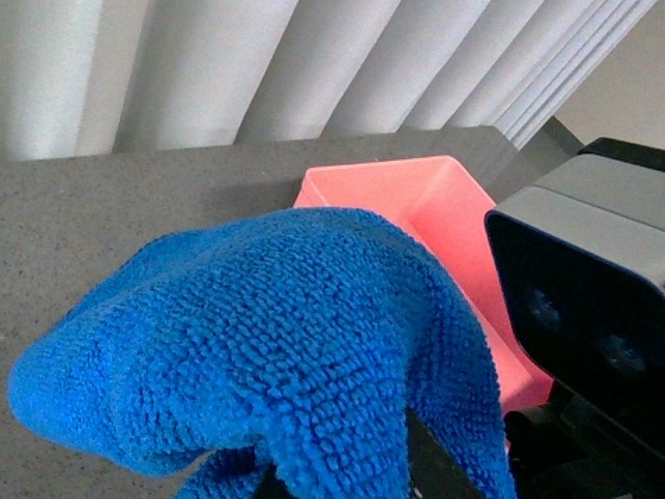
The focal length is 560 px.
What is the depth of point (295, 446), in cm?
6.7
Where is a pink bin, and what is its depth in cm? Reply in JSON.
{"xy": [407, 199], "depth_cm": 69.9}
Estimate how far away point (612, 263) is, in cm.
9.8
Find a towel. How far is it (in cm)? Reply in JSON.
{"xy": [267, 333], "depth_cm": 7.7}
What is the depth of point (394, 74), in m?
0.779
